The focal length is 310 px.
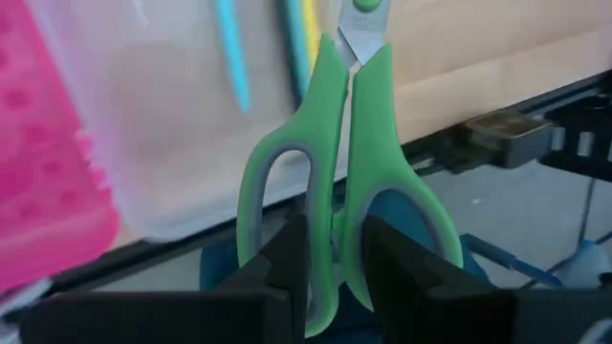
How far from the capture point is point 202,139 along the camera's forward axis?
0.18m

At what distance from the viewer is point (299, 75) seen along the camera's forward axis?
182 mm

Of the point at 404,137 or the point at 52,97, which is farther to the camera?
the point at 404,137

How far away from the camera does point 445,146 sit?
0.25m

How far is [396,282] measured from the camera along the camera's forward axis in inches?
2.90

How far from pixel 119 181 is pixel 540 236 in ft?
8.36

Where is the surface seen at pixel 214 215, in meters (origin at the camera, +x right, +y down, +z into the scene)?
(-0.057, 0.025, 0.188)

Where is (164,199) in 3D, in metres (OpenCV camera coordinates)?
(-0.080, 0.014, 0.173)

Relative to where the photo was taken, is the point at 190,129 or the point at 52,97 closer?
the point at 52,97

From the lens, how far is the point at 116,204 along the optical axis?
0.16m

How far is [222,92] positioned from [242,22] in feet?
0.13

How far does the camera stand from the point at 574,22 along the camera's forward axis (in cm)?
27.9

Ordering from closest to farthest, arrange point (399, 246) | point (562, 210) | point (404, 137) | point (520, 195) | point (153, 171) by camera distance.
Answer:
point (399, 246) → point (153, 171) → point (404, 137) → point (520, 195) → point (562, 210)

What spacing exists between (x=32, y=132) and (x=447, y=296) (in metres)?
0.17

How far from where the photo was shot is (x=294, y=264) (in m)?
0.07

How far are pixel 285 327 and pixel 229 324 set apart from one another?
0.089 ft

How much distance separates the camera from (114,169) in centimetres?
16.0

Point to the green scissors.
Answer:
(346, 182)
